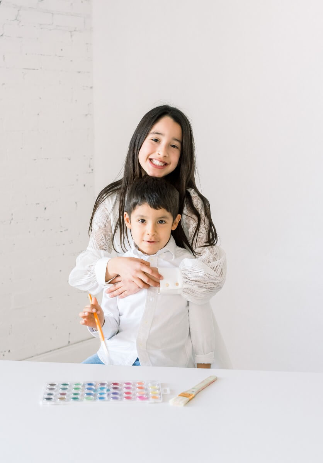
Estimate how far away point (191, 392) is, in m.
0.99
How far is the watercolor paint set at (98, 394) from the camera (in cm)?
98.9
